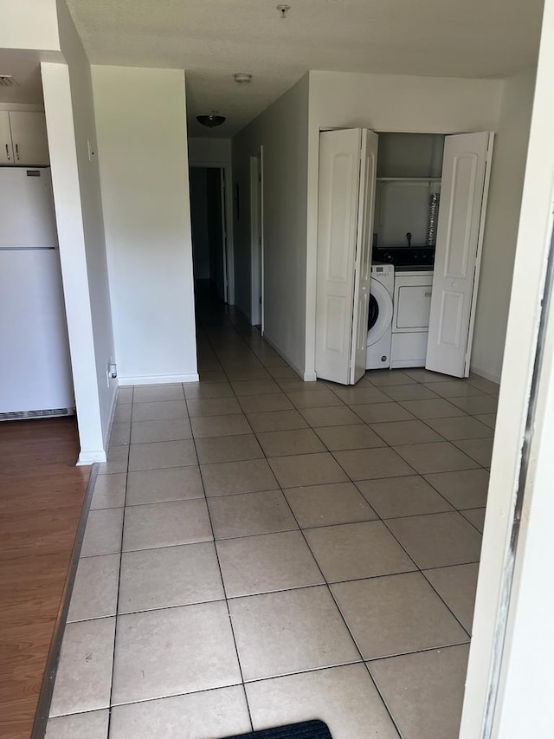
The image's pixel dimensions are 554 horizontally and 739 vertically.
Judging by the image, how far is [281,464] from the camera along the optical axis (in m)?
3.03

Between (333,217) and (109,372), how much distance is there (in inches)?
81.1

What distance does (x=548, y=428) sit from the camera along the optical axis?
671 mm

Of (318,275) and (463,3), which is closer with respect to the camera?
(463,3)

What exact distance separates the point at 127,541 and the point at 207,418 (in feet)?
4.83

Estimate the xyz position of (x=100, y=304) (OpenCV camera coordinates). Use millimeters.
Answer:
(-1158, -427, 3502)

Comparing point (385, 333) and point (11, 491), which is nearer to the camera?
point (11, 491)

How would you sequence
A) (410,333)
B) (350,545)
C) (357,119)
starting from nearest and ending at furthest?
(350,545) < (357,119) < (410,333)

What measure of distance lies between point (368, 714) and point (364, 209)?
3.40 metres

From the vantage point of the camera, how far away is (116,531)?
94.3 inches

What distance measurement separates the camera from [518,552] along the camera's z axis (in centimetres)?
74

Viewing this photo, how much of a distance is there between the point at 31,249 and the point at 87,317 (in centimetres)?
86

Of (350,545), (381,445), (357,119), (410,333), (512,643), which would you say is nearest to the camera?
(512,643)

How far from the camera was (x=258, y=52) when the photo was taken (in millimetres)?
3424

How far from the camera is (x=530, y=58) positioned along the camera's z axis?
3.60m

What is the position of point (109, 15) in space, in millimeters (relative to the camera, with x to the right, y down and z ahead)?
(-893, -1887, 2838)

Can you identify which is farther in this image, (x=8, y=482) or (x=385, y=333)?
(x=385, y=333)

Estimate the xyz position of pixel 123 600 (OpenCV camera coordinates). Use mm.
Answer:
(-563, 847, 1952)

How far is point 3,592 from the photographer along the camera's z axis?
201 cm

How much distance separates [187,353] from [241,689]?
10.4ft

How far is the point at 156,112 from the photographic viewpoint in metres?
3.96

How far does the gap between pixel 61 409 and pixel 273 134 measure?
10.5 ft

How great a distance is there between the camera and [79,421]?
3004 mm
